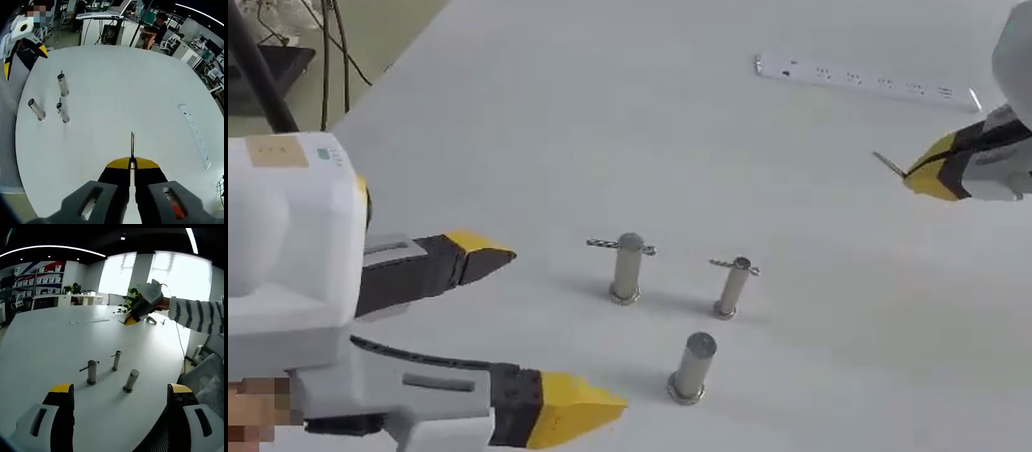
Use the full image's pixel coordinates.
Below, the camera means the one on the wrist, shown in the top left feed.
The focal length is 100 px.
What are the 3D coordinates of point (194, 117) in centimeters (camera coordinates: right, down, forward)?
(34.3, 2.3, 30.6)

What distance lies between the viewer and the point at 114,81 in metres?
0.314

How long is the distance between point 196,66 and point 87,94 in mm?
3994

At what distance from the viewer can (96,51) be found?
15.90 inches

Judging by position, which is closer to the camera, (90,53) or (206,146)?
(206,146)

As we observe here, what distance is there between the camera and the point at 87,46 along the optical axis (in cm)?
42.5

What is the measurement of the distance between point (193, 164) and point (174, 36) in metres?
3.658

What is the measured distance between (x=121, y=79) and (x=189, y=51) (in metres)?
3.225

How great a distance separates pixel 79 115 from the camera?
23.4cm

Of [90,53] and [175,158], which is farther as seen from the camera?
[90,53]

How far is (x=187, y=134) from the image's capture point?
258 mm

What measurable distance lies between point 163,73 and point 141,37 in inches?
86.21

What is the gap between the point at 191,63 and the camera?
7.440ft

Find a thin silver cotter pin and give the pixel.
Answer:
(131, 144)

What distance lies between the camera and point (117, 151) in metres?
0.206

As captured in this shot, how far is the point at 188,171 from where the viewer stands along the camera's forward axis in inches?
7.51

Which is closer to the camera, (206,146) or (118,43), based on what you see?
(206,146)

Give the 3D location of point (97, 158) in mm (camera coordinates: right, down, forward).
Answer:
(-34, 98, 191)
